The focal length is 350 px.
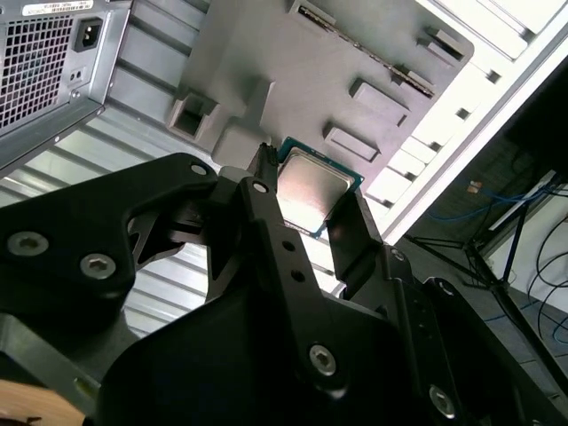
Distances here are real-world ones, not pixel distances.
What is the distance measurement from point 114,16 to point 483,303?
6.240 ft

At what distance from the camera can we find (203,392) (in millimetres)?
57

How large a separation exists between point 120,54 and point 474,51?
315mm

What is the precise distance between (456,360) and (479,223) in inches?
60.98

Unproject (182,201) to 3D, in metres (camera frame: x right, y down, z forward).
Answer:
(-0.030, -0.002, 0.104)

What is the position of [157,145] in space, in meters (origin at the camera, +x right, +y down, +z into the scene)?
(-0.131, -0.068, 0.366)

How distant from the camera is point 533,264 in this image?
136.6cm

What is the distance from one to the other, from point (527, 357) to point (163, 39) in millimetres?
2445

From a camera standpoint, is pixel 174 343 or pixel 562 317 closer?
pixel 174 343

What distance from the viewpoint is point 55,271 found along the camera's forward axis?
0.202 feet

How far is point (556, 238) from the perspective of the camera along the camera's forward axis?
4.250 feet

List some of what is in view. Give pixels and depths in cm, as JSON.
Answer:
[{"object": "cpu", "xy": [313, 191], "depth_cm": 15.3}, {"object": "grey plastic tray", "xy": [266, 52], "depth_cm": 31.0}]

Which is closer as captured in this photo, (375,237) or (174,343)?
(174,343)

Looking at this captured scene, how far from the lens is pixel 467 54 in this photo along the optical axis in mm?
288

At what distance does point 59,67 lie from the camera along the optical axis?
0.839 ft

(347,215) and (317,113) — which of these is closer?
(347,215)

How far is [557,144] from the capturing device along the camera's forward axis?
1.088m

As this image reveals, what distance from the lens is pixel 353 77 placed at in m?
0.320
